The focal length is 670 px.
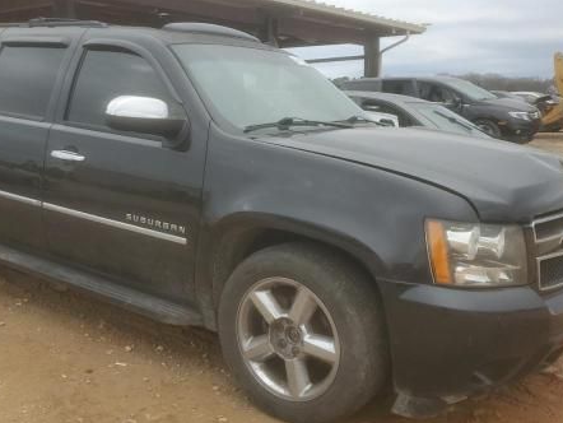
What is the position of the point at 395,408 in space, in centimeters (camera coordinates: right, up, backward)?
(46, -80, -274)

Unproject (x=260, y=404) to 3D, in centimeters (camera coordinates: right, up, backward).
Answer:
(-10, -88, -303)

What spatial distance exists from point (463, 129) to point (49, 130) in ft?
18.6

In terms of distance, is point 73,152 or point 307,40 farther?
point 307,40

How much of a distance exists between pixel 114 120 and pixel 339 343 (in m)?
1.50

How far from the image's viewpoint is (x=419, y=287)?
2.56m

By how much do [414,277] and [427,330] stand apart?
0.68 ft

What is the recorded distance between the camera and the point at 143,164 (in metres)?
3.31

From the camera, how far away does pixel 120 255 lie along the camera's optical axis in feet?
11.4

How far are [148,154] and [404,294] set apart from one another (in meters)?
1.47

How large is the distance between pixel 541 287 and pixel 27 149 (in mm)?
2832

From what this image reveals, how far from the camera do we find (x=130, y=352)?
145 inches

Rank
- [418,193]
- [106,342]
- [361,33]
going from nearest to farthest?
1. [418,193]
2. [106,342]
3. [361,33]

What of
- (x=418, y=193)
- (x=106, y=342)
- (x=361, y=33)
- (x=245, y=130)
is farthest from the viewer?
(x=361, y=33)

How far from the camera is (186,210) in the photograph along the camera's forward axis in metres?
3.16

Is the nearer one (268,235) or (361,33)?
(268,235)

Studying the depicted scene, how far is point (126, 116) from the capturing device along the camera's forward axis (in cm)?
313

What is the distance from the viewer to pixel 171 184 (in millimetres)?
3210

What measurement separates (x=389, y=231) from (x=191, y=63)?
59.2 inches

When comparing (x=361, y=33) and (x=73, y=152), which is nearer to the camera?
(x=73, y=152)

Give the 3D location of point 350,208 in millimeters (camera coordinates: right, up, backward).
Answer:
(276, 12, -2698)

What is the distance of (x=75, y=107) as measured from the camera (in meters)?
3.72

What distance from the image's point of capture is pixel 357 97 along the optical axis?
26.7 feet
